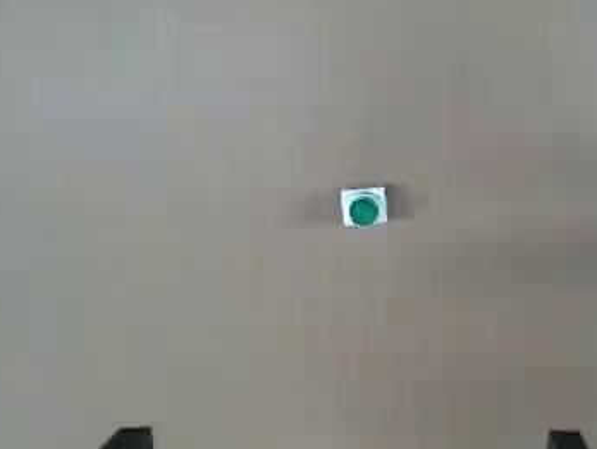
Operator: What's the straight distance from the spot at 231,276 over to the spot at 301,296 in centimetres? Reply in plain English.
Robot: 6.8cm or so.
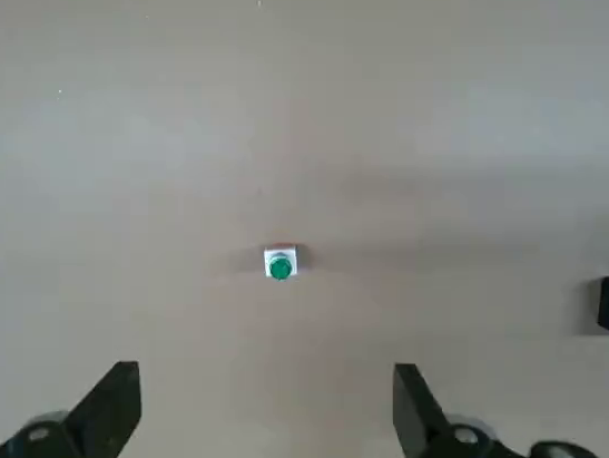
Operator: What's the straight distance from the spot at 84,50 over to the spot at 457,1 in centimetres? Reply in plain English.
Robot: 44.5cm or so.
